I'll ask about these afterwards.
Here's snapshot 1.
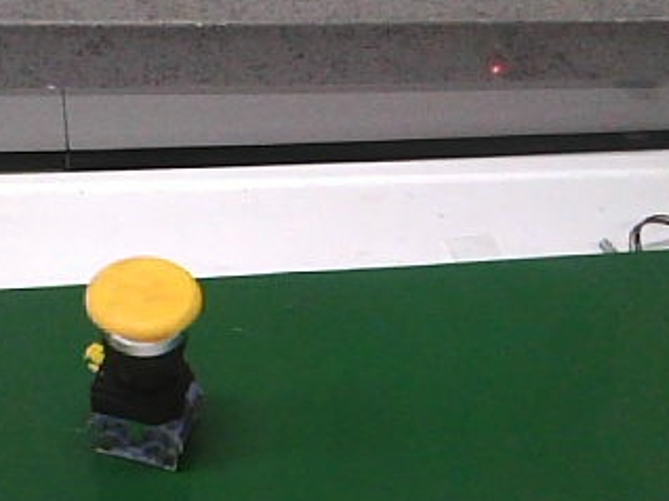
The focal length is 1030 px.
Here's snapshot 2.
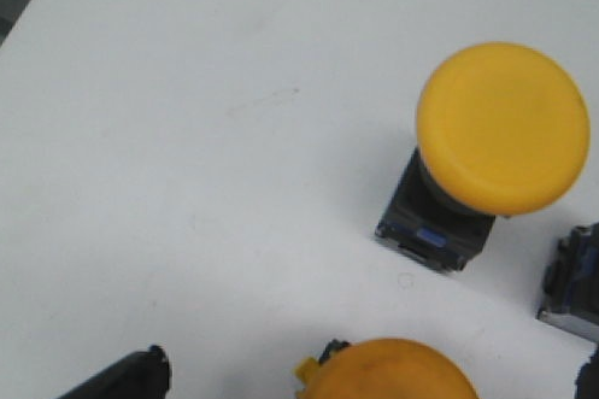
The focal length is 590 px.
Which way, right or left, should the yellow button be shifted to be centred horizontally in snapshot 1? Right.
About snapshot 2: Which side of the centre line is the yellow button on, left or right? Right.
